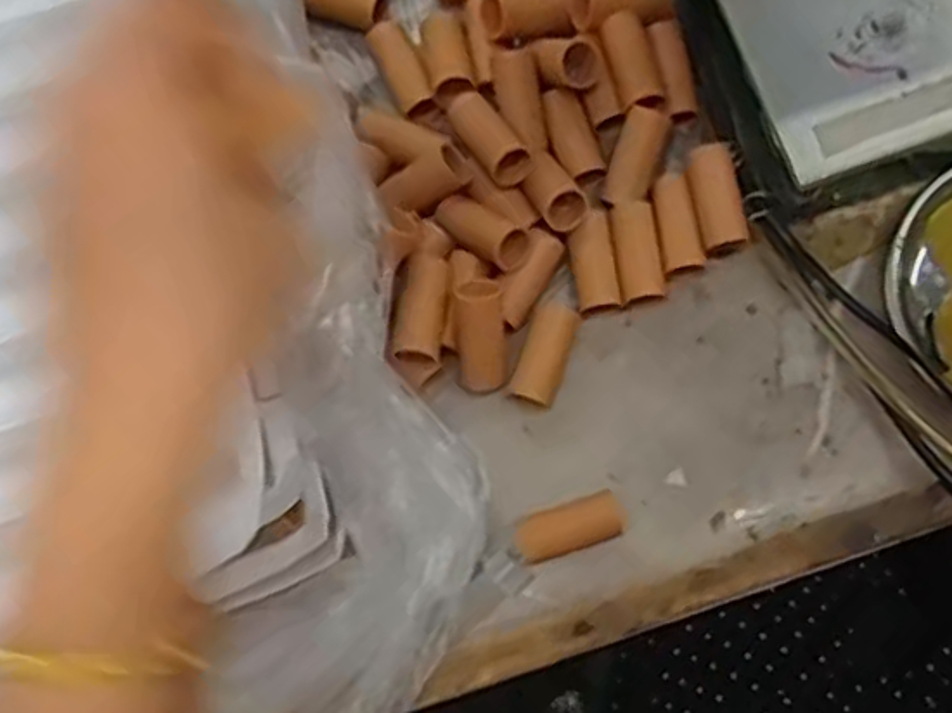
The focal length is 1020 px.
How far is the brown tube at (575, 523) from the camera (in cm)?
44.9
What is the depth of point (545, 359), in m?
0.455
